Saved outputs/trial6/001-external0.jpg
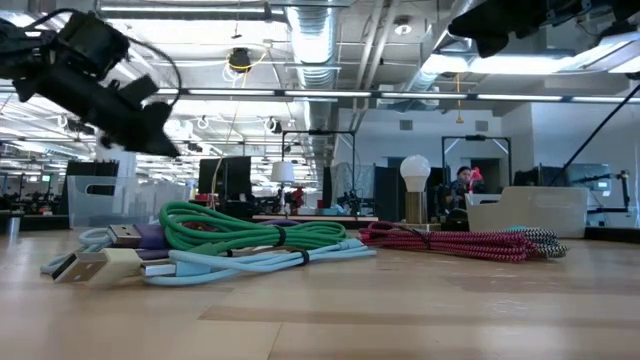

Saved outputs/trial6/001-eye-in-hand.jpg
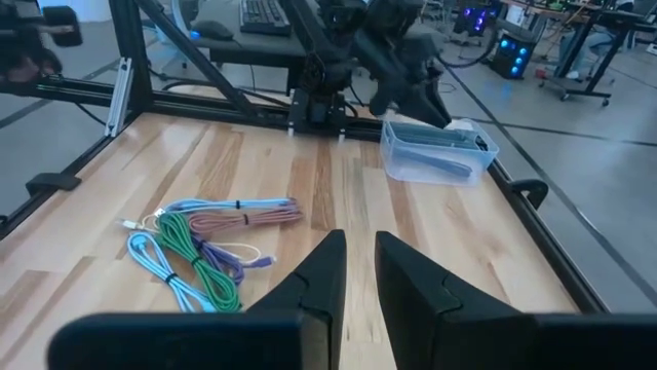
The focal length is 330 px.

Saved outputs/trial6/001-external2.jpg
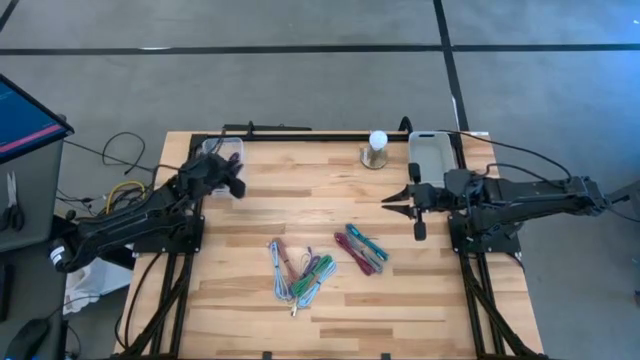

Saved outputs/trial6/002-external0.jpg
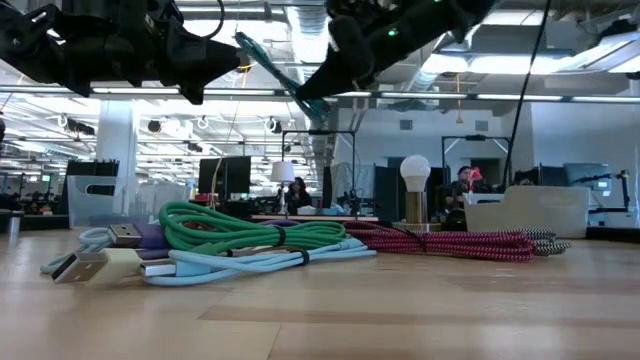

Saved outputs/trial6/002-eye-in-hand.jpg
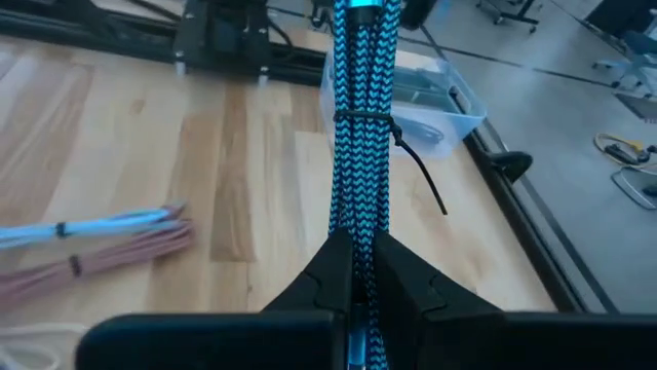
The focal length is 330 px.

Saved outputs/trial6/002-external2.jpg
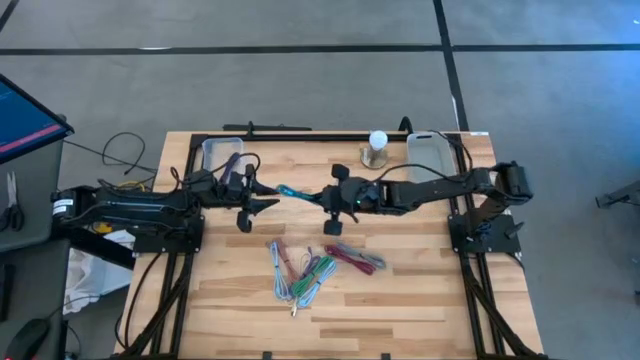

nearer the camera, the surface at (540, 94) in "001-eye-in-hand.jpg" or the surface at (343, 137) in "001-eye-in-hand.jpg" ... The surface at (343, 137) in "001-eye-in-hand.jpg"
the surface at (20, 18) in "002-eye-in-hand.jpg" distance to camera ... 0.389 metres
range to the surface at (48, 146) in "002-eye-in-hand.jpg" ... 0.309 metres
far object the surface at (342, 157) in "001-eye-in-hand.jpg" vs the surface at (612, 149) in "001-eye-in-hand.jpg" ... The surface at (612, 149) in "001-eye-in-hand.jpg"
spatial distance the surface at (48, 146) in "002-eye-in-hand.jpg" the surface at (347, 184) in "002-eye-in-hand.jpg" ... 0.341 metres
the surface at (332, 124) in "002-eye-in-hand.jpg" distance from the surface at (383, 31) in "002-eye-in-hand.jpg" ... 0.329 metres
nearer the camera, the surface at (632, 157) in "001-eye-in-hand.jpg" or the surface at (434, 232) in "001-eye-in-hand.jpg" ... The surface at (434, 232) in "001-eye-in-hand.jpg"
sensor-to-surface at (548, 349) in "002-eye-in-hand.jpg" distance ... 0.036 metres
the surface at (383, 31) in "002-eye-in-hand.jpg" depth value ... 0.099 metres
